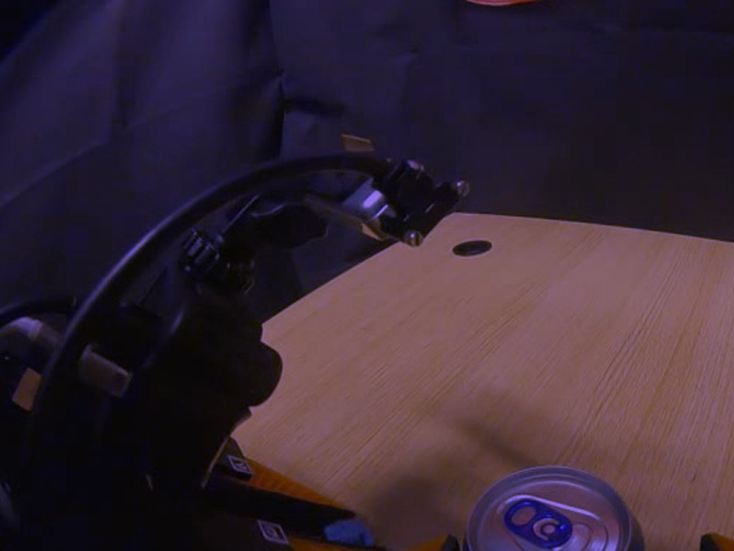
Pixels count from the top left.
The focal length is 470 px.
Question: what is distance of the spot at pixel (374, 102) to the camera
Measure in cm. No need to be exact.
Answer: approximately 70cm

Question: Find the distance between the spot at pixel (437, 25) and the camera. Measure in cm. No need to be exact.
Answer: approximately 60cm

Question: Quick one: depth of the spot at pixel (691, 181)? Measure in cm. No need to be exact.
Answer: approximately 46cm

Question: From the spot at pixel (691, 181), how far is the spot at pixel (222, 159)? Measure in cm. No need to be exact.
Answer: approximately 62cm

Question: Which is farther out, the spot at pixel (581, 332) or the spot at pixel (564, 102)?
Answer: the spot at pixel (564, 102)

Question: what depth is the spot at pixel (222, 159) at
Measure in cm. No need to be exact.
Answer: approximately 60cm

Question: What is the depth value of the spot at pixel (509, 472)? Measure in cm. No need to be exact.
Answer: approximately 26cm

